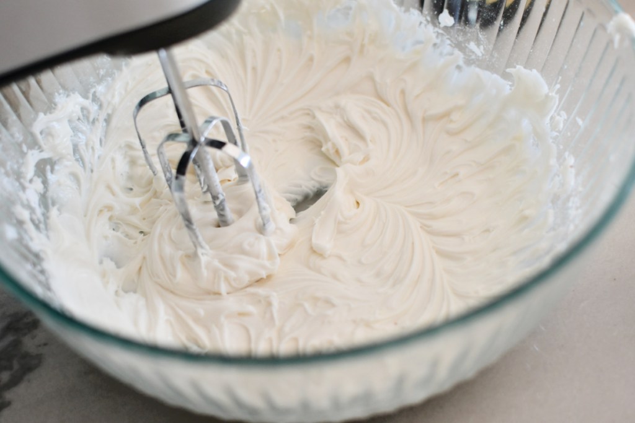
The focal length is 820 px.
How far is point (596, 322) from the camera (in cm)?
50.5
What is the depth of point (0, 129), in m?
0.54
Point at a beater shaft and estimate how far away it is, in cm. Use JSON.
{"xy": [195, 135], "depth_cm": 47.7}
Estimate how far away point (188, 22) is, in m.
0.39
